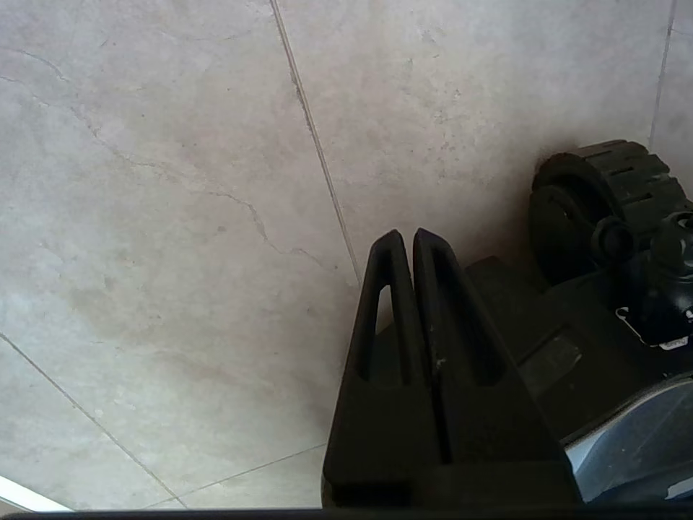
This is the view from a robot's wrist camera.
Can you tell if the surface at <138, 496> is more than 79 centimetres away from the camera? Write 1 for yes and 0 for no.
0
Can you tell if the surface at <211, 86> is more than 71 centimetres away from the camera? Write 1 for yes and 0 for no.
0
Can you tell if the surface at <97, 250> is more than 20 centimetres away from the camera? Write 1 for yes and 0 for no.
1
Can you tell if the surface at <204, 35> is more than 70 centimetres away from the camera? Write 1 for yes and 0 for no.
0
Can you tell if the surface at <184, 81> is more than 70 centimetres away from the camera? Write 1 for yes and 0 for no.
0
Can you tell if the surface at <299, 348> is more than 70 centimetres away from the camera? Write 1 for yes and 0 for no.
0
